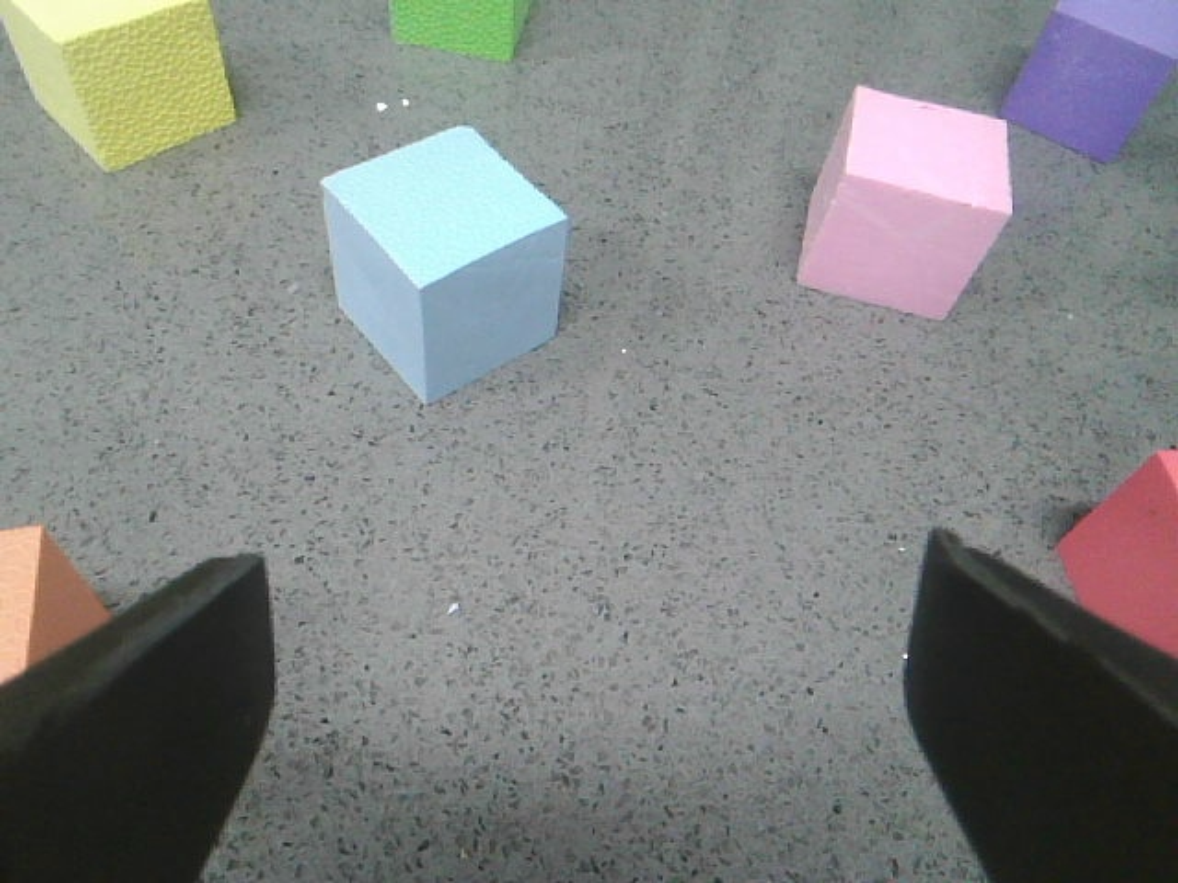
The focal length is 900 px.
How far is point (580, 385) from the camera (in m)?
0.335
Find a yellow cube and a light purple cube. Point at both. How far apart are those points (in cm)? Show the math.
Yellow cube: at (129, 72), depth ≈ 35.3 cm
Light purple cube: at (1101, 59), depth ≈ 42.8 cm
Offset in the image plane ≈ 42.0 cm
Depth offset = 42.8 - 35.3 = 7.5 cm
Distance = √(offset in the image plane² + depth offset²) = √(42.0² + 7.5²) = 42.7 cm
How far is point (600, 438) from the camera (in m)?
0.321
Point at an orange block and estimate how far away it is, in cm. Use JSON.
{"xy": [50, 606], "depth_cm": 21.2}
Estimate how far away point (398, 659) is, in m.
0.265
